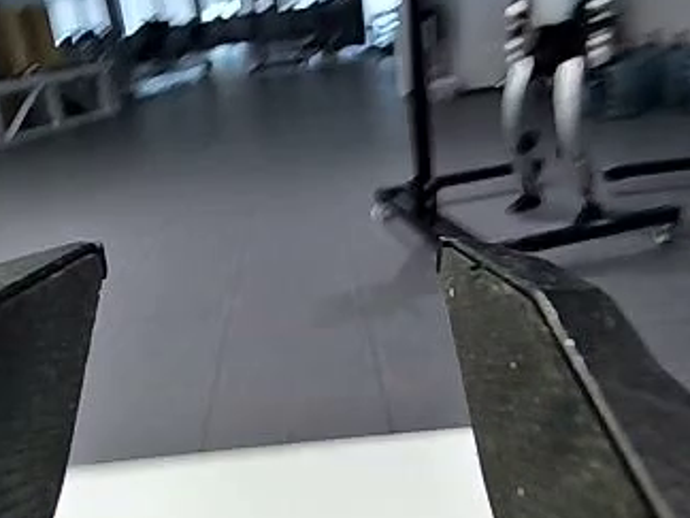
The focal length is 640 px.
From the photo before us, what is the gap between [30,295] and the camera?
0.243 ft

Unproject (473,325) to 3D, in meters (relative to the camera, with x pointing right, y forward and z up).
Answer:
(0.017, 0.091, -0.009)

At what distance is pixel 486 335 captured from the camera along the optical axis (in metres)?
0.09

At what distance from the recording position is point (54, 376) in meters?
0.08

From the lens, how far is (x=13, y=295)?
0.07 metres

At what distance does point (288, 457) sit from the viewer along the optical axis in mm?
475

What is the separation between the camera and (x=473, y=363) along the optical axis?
0.09m

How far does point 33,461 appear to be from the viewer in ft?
0.24

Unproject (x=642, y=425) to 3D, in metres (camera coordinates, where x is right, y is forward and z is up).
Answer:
(0.026, 0.062, -0.015)

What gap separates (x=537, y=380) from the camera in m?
0.07

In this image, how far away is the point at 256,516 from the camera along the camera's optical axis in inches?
16.78
